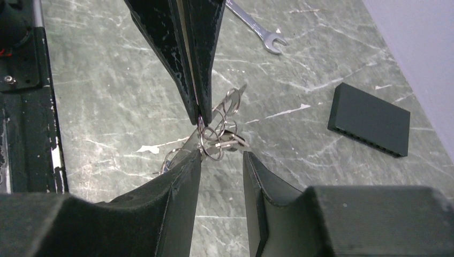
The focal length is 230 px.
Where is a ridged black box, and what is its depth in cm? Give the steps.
Position in the image: (370, 118)
Edges: (332, 104), (408, 135)
Apparent size = sqrt((408 - 332)**2 + (135 - 104)**2) = 82 px
Real size ~ 16.5 cm
Depth = focal length * real size / apparent size = 230 * 16.5 / 82 = 46.3 cm
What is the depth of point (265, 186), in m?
0.086
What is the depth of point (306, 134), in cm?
43.9
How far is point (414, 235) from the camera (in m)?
0.030
